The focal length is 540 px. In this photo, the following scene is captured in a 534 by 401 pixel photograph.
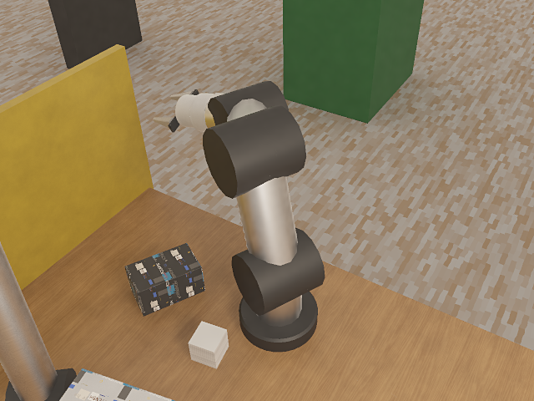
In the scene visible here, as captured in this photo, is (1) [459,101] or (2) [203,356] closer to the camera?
(2) [203,356]

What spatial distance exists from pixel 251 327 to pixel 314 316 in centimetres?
10.9

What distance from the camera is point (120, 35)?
11.220 ft

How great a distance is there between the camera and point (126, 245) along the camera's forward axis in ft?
3.644

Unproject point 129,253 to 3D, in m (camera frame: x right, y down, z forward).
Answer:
(-0.276, 0.106, 1.092)

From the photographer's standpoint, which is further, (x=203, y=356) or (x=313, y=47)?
(x=313, y=47)

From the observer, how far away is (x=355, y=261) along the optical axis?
2.040 m

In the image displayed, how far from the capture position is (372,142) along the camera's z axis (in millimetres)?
2637

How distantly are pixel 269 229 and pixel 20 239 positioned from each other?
1.595 feet

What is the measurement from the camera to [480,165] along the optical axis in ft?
8.115

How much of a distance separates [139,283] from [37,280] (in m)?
0.240

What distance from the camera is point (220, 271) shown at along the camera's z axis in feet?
3.439

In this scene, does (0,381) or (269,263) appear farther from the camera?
(0,381)

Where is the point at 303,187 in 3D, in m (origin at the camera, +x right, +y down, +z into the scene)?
(0.159, -0.057, 2.385)

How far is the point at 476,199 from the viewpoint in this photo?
2.297m

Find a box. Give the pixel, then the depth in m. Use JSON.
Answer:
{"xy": [165, 278], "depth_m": 0.952}

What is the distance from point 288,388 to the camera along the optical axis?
2.813 feet

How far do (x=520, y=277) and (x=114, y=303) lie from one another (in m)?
1.537
